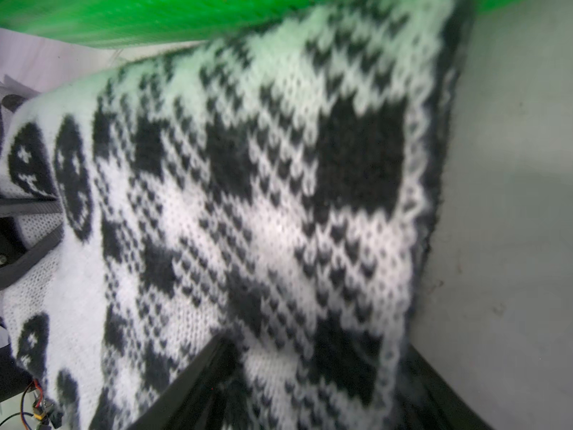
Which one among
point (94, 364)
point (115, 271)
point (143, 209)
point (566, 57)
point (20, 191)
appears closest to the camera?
point (566, 57)

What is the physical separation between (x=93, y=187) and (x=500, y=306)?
0.179m

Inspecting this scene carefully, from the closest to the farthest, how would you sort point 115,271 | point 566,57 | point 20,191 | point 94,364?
point 566,57
point 115,271
point 94,364
point 20,191

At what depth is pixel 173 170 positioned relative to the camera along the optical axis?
0.090 metres

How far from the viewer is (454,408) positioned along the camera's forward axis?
2.27 inches

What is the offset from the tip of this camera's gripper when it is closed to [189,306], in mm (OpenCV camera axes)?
(-47, -15, 7)

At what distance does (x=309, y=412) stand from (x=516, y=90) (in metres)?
0.112

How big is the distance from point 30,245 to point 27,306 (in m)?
0.046

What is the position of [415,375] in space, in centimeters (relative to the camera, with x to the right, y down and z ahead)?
(3.9, 4.5, 7.1)

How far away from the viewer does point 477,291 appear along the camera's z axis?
77 millimetres

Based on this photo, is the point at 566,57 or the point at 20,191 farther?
the point at 20,191

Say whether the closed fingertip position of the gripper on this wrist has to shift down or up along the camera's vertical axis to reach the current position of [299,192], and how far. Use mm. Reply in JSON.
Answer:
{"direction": "up", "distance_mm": 55}

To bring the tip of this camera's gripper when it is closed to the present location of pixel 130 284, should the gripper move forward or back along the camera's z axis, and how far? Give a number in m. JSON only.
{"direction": "forward", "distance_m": 0.029}

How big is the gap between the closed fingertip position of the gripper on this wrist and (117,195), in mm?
105

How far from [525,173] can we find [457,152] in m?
0.019

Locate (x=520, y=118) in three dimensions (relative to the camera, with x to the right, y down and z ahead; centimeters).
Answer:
(7.1, -2.7, 6.7)

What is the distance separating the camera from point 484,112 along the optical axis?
0.237 ft

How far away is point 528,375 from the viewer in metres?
0.070

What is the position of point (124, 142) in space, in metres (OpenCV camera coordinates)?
(-0.066, -0.028, 0.104)

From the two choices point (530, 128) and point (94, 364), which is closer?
point (530, 128)

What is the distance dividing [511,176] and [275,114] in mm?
75

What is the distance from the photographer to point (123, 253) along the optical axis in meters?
0.124

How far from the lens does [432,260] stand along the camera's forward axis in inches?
3.31

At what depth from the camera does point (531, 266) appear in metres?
0.068

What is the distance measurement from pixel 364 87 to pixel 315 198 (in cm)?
2.6

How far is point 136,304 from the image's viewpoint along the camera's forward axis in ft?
0.404
